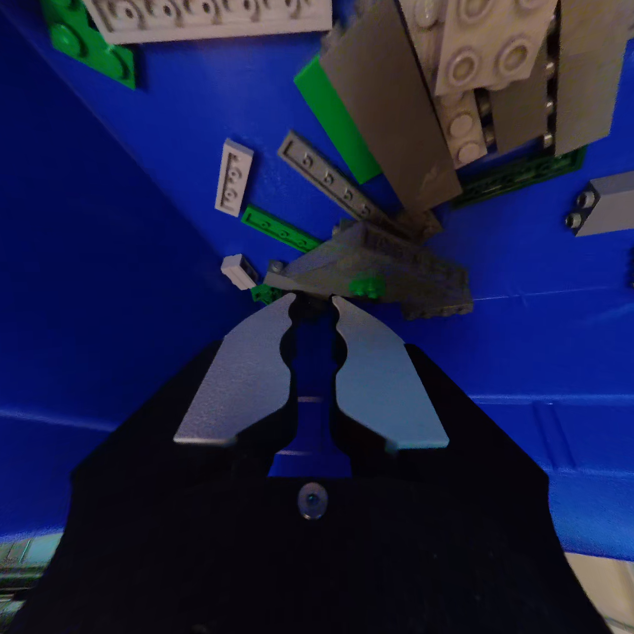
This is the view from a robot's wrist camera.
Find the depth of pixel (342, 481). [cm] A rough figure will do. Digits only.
5

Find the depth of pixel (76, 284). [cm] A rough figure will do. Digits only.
7

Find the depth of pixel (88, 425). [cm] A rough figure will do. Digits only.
7

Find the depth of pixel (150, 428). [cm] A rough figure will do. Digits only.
6

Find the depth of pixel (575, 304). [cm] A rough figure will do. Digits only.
12

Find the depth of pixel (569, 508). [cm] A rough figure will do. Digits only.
10

